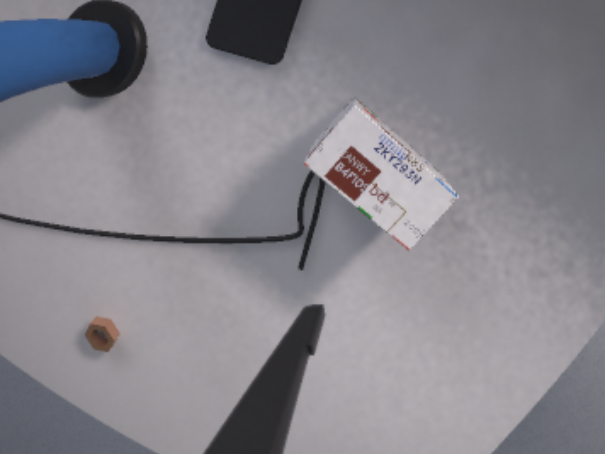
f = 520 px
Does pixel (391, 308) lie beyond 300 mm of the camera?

yes

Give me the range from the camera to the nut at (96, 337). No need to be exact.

Roughly 537 mm.

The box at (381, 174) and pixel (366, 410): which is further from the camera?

My answer is pixel (366, 410).

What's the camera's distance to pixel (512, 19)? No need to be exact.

Estimated at 405 mm.

